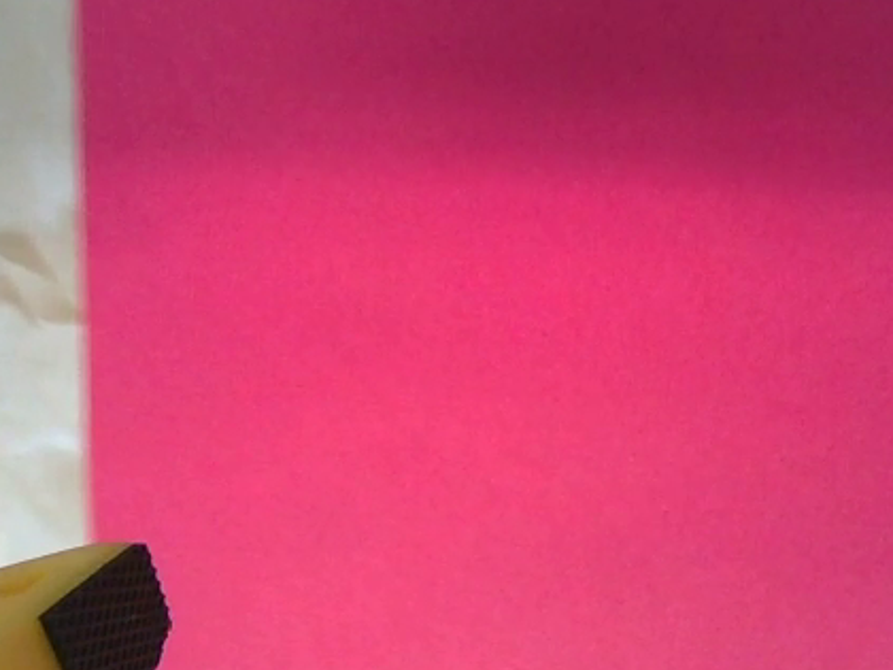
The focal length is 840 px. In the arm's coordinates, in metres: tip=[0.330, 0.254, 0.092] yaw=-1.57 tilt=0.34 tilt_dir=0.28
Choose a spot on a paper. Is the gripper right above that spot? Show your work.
Paper: pixel (543, 269)
Going straight down, the gripper lands at: (599, 388)
Gap right in the picture ≈ -0.011 m
Gap up in the picture ≈ 0.025 m
Picture right, in the arm's axes = (cos(yaw), sin(yaw)) = (cos(-1.57), sin(-1.57)) = (0.001, -1.000)
Picture up, in the arm's axes = (-sin(yaw), cos(yaw)) = (1.000, 0.001)
Move = gap right × picture right + gap up × picture up = -0.011 × (0.001, -1.000) + 0.025 × (1.000, 0.001) = (0.025, 0.011) m
New position = tip + move = (0.330, 0.254) + (0.025, 0.011) = (0.355, 0.265) m
Distance to move = √(0.025² + 0.011²) = 0.027 m
Lined up (within 0.02 m)? 0.027 ≥ 0.02, so no
